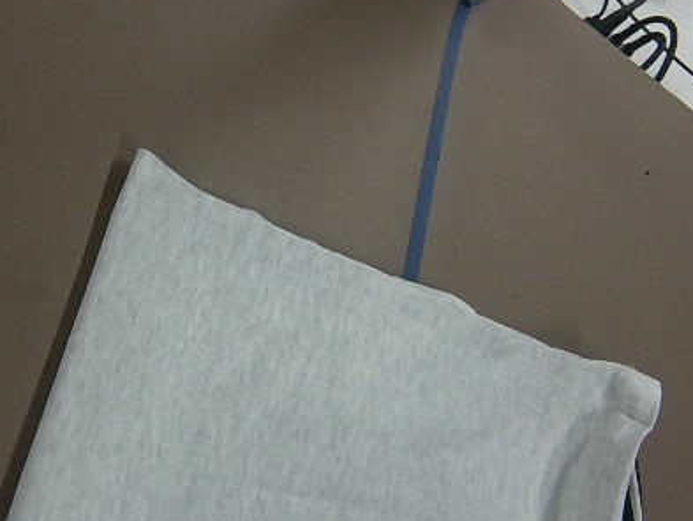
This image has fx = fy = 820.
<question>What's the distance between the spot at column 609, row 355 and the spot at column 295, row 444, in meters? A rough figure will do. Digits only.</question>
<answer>0.22</answer>
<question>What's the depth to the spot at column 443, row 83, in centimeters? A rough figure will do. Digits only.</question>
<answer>44</answer>
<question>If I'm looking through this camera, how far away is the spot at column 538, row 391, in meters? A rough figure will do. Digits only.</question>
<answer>0.44</answer>
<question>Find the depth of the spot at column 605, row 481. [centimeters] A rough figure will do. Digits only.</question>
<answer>45</answer>
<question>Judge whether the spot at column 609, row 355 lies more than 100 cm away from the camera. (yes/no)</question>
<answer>no</answer>
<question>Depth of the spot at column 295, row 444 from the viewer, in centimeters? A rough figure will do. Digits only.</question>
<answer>34</answer>
